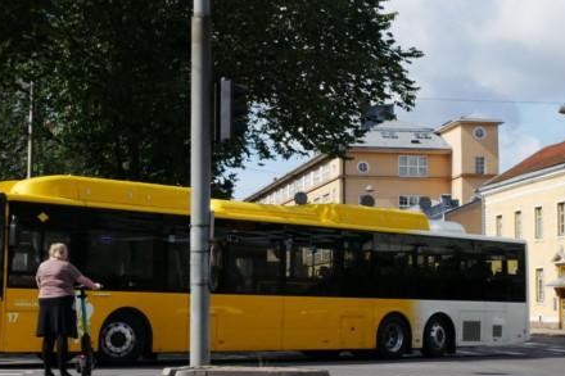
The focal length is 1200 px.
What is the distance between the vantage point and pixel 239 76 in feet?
103

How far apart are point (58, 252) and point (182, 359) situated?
8.96 metres

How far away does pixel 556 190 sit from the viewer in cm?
6584

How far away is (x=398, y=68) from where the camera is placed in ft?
110

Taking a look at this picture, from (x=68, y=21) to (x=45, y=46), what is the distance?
6.97 ft

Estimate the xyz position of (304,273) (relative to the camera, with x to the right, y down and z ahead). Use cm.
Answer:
(45, 170, 2383)

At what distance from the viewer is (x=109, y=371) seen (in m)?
17.9

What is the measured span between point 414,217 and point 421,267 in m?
1.12

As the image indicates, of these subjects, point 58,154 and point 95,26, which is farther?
point 58,154

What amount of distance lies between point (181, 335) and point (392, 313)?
19.5 feet

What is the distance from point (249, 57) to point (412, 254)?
817 centimetres

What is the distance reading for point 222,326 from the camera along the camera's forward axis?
871 inches

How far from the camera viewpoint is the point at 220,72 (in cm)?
3098

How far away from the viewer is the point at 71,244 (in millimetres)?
19964

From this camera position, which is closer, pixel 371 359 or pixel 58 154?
pixel 371 359

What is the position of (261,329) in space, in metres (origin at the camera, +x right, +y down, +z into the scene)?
(-0.40, 2.67, 22.73)

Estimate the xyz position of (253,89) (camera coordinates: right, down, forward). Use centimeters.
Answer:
(-78, -266, 3245)

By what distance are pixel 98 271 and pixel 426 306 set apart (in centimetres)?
890

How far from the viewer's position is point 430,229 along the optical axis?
26.9m

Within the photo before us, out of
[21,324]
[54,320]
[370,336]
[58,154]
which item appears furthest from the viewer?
[58,154]

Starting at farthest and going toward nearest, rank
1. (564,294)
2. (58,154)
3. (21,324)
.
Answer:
1. (564,294)
2. (58,154)
3. (21,324)

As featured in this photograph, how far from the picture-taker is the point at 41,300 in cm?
1553

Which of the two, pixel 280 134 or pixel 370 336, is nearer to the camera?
pixel 370 336
